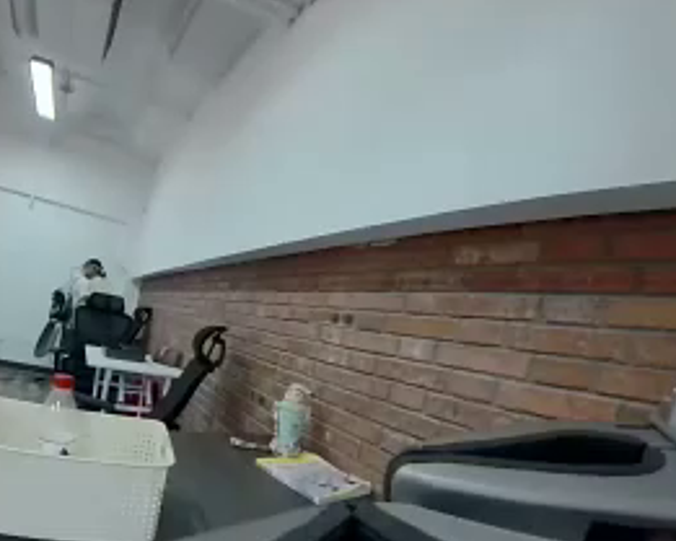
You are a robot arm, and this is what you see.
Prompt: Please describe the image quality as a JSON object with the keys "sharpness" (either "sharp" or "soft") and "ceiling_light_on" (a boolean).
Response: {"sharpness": "soft", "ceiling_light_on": true}

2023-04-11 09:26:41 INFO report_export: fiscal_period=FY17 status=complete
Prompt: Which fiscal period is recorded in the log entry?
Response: FY17

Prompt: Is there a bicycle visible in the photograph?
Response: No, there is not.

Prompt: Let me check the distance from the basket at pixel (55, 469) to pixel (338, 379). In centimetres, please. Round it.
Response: 82 cm

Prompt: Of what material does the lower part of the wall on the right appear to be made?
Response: The lower part of the wall appears to be made of brick.

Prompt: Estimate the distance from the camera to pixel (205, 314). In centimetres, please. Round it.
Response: 229 cm

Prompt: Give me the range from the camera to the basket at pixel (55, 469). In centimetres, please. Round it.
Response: 43 cm

